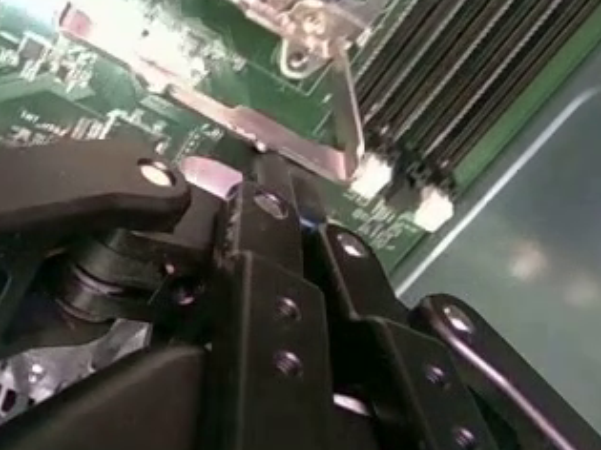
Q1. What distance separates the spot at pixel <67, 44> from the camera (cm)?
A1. ~19.0 centimetres

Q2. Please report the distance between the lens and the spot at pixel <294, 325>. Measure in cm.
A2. ~9.6 centimetres

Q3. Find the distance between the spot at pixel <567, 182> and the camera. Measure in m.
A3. ~0.194 metres

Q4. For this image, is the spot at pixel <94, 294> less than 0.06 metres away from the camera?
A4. no

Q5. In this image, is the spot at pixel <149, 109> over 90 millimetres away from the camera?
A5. yes

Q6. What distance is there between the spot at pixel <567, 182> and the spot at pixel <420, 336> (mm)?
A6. ~101 millimetres

